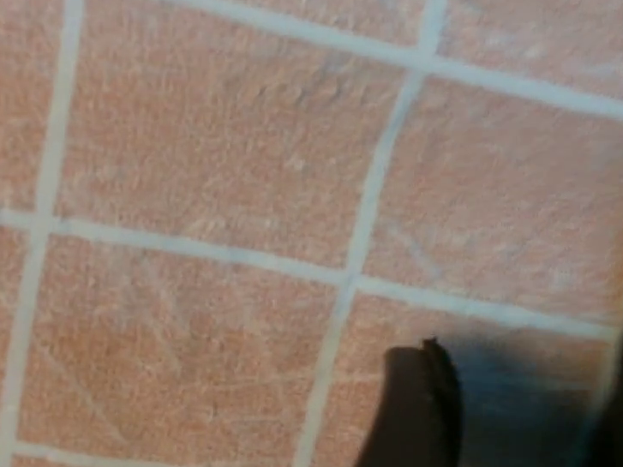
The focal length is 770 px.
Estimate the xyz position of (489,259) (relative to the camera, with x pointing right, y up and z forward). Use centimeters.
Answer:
(2.9, -0.4, 12.7)

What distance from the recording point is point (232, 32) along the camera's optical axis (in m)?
0.114

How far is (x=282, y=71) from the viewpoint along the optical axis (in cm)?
11.6

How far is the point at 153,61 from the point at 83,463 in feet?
0.222

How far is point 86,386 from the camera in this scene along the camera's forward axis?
12.7 centimetres

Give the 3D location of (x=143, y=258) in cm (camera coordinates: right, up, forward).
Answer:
(-2.6, -0.4, 12.2)

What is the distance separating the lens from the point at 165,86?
11.5cm

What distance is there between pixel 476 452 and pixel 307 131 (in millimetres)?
64

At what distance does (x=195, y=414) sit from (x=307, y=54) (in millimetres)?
62

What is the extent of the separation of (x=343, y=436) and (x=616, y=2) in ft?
0.273

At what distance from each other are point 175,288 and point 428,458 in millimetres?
53

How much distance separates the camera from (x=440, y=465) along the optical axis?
0.086 meters

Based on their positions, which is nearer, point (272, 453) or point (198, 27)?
point (198, 27)

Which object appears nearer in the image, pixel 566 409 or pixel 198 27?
pixel 198 27

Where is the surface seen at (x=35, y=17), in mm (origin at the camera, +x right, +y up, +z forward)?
(-39, 31, 111)

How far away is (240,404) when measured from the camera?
5.14 inches

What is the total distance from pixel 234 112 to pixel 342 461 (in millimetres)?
63

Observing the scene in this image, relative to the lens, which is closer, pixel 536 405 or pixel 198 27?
pixel 198 27

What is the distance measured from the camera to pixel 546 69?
11.9 centimetres

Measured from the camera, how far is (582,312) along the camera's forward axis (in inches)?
5.17

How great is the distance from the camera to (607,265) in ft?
0.424
